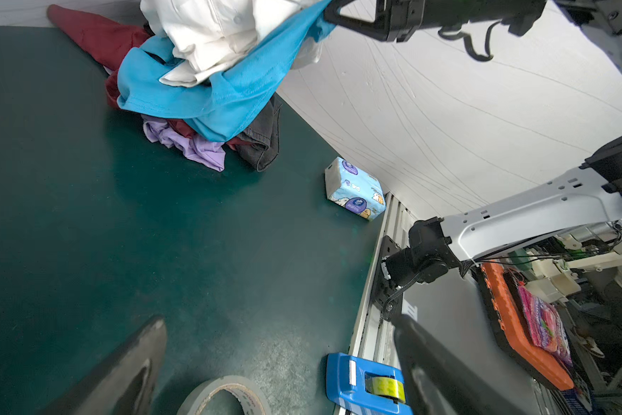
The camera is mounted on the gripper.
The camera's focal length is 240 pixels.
[request] Say how far the tool tip is from the turquoise-blue cloth at pixel 218,108.
[reply] 28.5 centimeters
